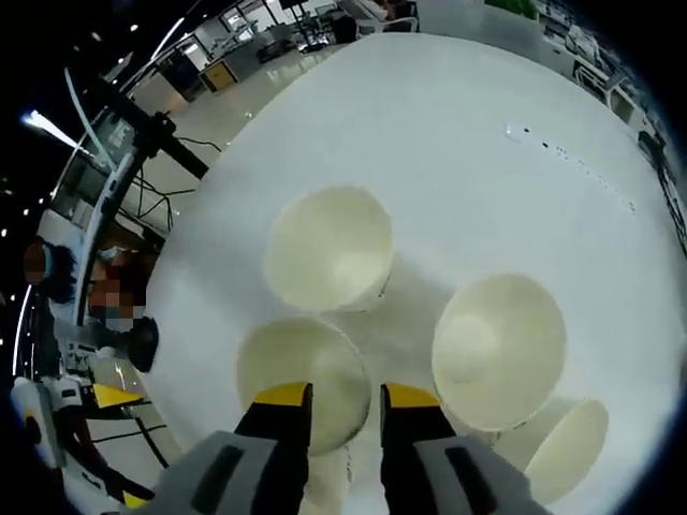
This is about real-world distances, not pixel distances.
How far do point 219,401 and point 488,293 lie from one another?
260mm

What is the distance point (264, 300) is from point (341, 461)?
6.56 inches

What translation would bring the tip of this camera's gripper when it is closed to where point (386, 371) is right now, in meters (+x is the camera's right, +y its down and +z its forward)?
(0.021, 0.018, 0.032)

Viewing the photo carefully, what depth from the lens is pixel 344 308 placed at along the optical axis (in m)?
0.106

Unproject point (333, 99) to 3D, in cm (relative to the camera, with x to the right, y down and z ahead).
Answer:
(-2.0, -30.0, 29.3)

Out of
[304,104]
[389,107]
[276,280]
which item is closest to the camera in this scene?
[276,280]

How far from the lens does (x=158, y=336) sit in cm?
24.3

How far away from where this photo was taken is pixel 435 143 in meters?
0.212

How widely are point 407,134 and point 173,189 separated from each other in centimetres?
244.5

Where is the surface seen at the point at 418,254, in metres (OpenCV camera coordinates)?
(0.061, -0.018, 0.181)

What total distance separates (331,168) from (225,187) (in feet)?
0.565

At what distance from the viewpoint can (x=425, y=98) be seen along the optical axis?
0.796 ft

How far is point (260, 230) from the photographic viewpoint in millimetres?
236

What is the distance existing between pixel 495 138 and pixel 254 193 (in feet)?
1.040

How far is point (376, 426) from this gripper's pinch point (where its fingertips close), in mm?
68

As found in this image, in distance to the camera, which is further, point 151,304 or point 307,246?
point 151,304

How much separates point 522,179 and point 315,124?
28.5 cm

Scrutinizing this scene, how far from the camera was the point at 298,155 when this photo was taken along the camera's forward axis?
0.854 ft

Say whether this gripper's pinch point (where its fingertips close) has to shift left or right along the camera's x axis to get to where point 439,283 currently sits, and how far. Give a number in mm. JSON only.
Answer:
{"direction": "right", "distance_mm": 64}

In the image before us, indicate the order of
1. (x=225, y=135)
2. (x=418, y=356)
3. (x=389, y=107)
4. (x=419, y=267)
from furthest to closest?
(x=225, y=135) > (x=389, y=107) > (x=419, y=267) > (x=418, y=356)

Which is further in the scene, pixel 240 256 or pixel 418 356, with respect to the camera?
pixel 240 256

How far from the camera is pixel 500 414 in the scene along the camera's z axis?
6.7 cm

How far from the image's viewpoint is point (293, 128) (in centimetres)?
28.9

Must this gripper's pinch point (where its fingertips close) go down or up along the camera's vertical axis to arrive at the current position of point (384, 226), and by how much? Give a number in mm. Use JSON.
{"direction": "up", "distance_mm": 80}

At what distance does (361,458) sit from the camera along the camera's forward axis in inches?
5.59

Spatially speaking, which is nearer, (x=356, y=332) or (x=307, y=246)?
(x=307, y=246)

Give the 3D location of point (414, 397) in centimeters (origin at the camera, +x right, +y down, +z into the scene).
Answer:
(3.2, 5.6, 9.0)
